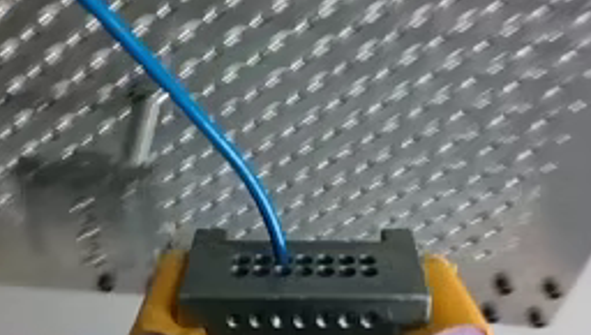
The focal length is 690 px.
Between point (148,234) and the thin upright post at (141,132), what's closest to the camera?
the thin upright post at (141,132)
What's the distance to the dark multi-hole connector at (303,280) from the camera position? (Unit: inches)
4.7 inches
From this vantage point, how far off is point (349,306)? (Unit: inches)
4.6 inches
